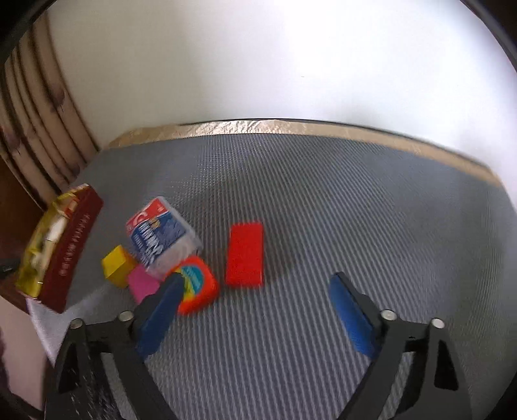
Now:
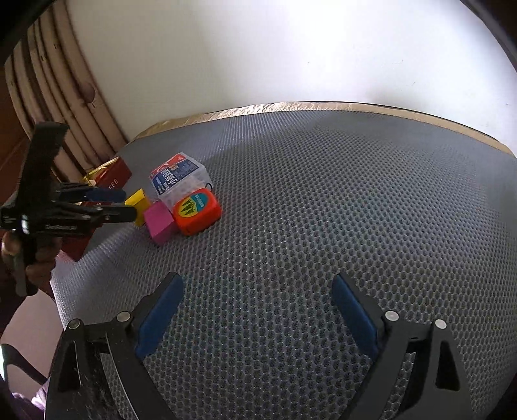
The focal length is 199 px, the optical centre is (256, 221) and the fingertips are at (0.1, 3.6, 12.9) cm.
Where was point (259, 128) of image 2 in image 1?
[246, 155]
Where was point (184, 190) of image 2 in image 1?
[172, 259]
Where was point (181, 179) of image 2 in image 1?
[167, 247]
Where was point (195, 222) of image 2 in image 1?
[194, 307]
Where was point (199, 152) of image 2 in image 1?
[180, 186]
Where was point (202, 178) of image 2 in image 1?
[191, 245]
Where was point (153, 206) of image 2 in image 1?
[136, 271]
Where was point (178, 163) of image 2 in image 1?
[159, 217]
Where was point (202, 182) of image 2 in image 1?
[192, 250]
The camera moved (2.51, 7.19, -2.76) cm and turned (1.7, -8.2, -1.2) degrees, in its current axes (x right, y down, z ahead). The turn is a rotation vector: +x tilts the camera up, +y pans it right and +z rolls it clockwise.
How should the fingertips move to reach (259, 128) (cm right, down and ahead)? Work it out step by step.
In image 1: (246, 155)
Lens distortion: too large to triangulate
Depth by eye ≈ 30.8 cm
Right of the camera ≈ 0.6 cm
Down from the camera ≈ -15.7 cm
Offset = (right, down, depth) - fingertips = (0.6, -15.7, 30.8) - (0.1, 3.6, 12.9) = (0.5, -19.3, 17.9) cm
Between the fingers? no
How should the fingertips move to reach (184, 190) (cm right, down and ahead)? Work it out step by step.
In image 1: (172, 259)
Lens distortion: small
With the camera's turn undone = (172, 259) rotated by (-1.7, 8.2, 1.2) degrees = (203, 262)
Disparity in y = 262 - 190 = 72 px
Pixels from centre = 262 - 221 = 41 px
Depth = (focal length * move down - pixels from centre * move ahead) / disparity = (199 * 7.19 - 41 * (-2.76)) / 72 = (1430.81 - (-113.16)) / 72 = 1543.97 / 72 = 21.4 cm
Right of the camera ≈ -8.2 cm
Down from the camera ≈ -3.6 cm
Offset = (right, down, depth) - fingertips = (-8.2, -3.6, 21.4) - (0.1, 3.6, 12.9) = (-8.3, -7.2, 8.5) cm
Between the fingers? no
